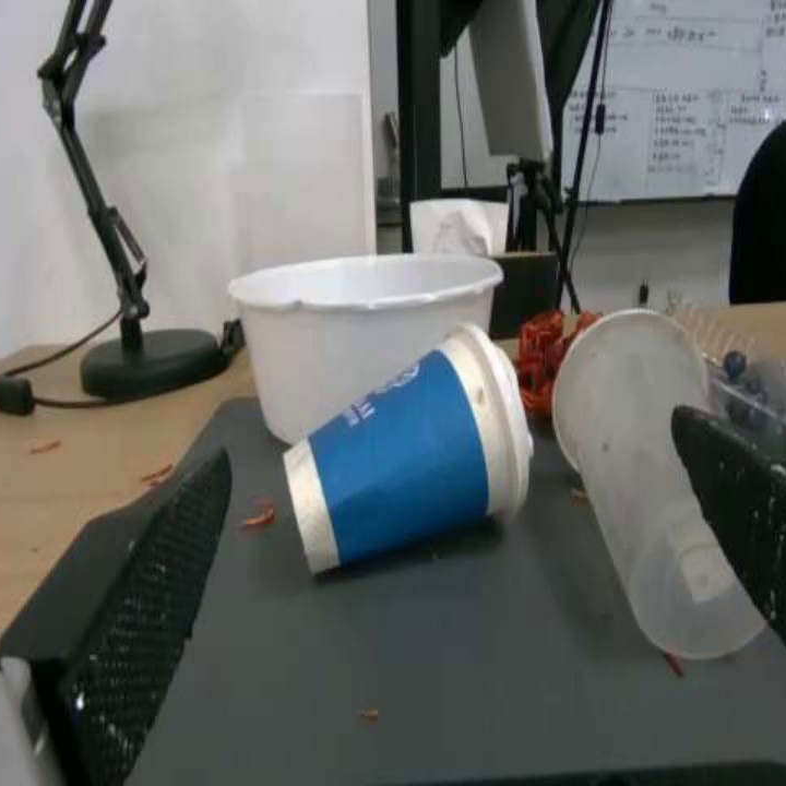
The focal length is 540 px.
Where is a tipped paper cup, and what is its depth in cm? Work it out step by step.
Pixel: (409, 460)
Edges: (287, 481), (524, 411)
Apparent size = sqrt((524 - 287)**2 + (481 - 411)**2) = 247 px
Real size ~ 12.3 cm
Depth = focal length * real size / apparent size = 540 * 12.3 / 247 = 26.9 cm
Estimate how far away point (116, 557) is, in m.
0.08
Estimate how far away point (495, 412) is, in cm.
26.9
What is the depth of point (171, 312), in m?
0.74
